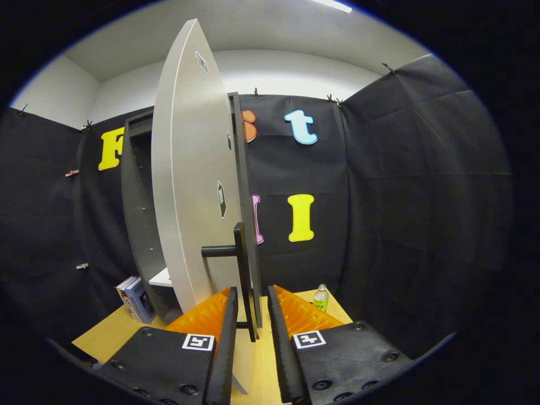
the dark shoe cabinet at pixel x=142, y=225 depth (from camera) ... 50 centimetres
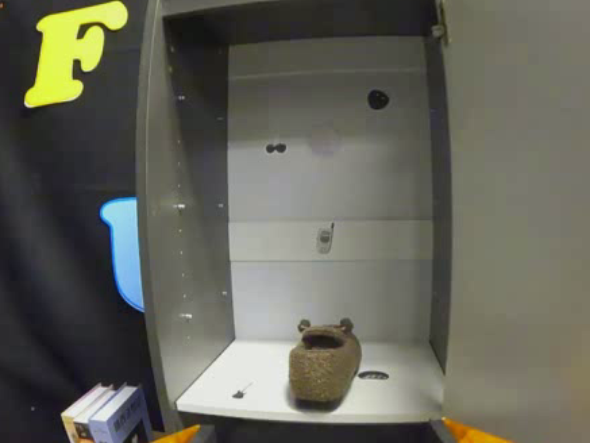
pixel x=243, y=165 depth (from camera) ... 81 centimetres
